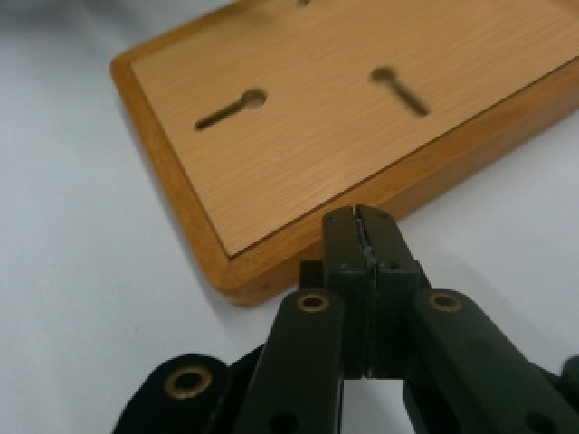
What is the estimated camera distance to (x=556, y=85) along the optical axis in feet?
0.41

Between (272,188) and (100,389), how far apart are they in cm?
8.2

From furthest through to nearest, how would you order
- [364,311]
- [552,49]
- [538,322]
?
1. [552,49]
2. [538,322]
3. [364,311]

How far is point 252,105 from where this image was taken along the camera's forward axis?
0.14 meters

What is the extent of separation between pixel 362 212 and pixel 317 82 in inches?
2.74

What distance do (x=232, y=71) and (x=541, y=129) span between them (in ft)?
0.39

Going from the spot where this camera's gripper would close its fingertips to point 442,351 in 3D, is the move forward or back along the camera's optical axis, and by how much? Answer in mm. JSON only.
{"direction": "back", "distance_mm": 56}

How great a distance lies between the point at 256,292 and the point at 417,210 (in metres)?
0.06

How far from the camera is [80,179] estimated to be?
0.557 feet

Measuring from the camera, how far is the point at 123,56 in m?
0.17

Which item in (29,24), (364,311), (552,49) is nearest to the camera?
(364,311)

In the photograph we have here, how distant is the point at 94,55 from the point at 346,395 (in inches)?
7.91

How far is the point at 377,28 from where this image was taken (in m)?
0.15

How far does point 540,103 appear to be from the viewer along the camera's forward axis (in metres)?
0.12

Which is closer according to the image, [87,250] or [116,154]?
[87,250]

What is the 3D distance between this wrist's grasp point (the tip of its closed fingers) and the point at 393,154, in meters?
0.03

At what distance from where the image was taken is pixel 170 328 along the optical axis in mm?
132

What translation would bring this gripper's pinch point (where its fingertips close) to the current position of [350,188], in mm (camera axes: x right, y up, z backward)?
(1, 15, -8)

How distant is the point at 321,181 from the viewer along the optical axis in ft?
0.40

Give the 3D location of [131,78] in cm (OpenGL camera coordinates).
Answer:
(-6.3, 5.5, -16.2)

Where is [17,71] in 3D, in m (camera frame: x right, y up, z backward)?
(-0.138, 0.074, -0.211)

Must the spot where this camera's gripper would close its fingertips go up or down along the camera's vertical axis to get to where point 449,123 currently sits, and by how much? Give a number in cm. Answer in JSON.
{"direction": "up", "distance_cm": 3.7}

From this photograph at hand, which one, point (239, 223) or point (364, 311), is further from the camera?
point (239, 223)

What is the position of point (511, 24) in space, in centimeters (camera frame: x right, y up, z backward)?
(8.3, 7.2, -14.0)

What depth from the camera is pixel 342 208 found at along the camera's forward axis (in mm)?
108

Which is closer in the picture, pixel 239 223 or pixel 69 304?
pixel 239 223

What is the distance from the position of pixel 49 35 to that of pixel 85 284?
6.07 inches
